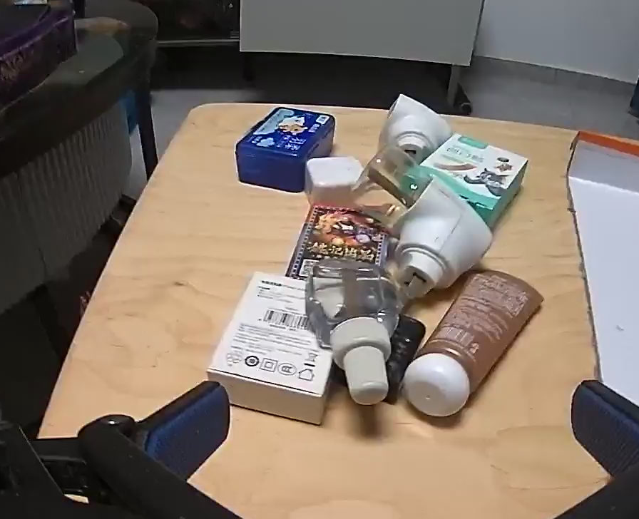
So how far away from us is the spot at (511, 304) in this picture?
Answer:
Around 29.8 cm.
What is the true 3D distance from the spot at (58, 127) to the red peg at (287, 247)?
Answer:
I can't answer that: there isn't a red peg in the photo.
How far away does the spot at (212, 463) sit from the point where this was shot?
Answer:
Around 23.7 cm.
